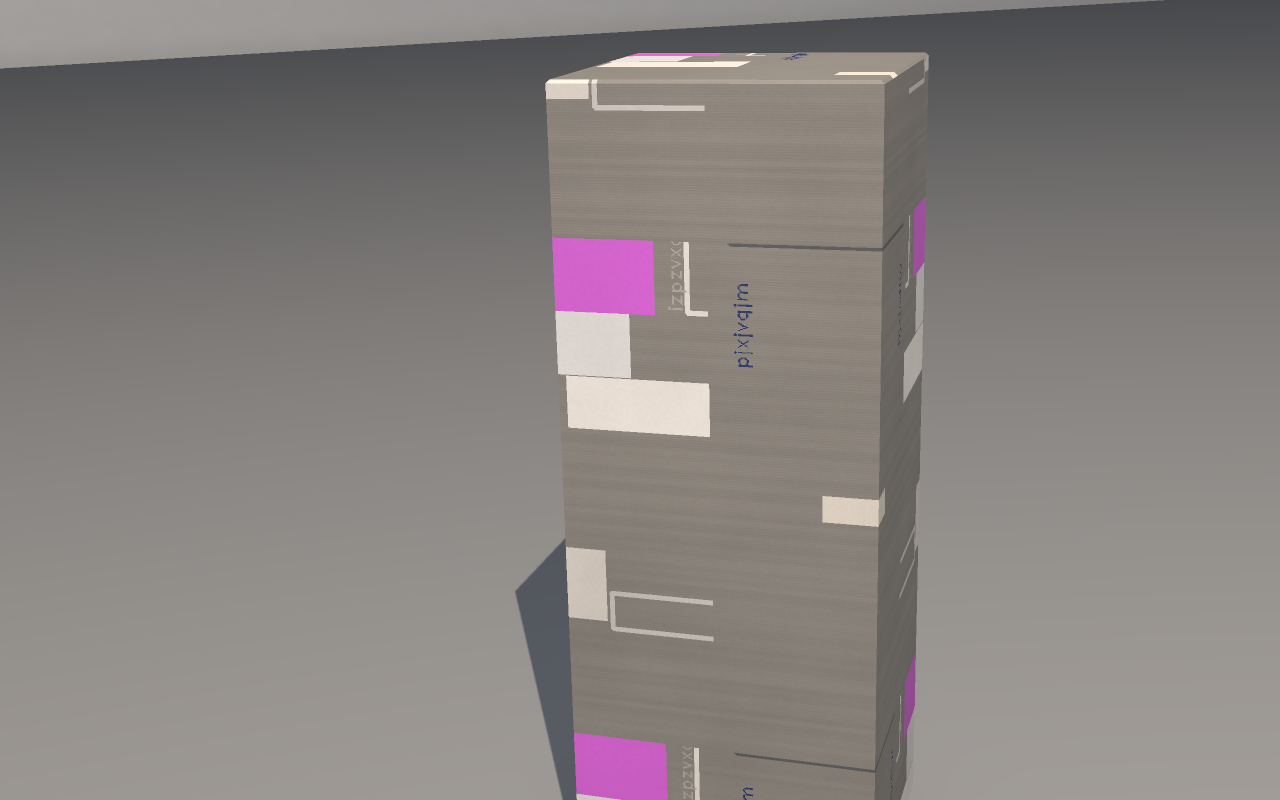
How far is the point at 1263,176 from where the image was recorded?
1470 millimetres

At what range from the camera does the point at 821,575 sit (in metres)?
0.388

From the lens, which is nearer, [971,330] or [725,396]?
[725,396]

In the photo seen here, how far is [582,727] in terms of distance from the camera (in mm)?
419

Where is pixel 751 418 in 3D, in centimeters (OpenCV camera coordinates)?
(2.6, 0.4, 38.2)

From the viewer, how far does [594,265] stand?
1.255 feet

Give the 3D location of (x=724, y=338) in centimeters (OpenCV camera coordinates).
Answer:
(1.9, -1.4, 37.8)

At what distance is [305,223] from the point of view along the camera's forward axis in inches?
54.24

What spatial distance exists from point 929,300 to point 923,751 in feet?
1.935

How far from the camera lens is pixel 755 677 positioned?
0.400 m

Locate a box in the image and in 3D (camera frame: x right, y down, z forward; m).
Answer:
(741, 419), at (0.024, 0.005, 0.383)

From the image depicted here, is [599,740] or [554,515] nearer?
[599,740]

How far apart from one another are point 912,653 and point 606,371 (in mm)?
130

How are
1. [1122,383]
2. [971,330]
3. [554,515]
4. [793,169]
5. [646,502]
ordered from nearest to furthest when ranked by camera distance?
[793,169]
[646,502]
[554,515]
[1122,383]
[971,330]

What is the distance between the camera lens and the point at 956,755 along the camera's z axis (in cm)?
48.9

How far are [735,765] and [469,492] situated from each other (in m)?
0.334

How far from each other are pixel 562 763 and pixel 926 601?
0.169 m

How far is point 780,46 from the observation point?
2.984 m
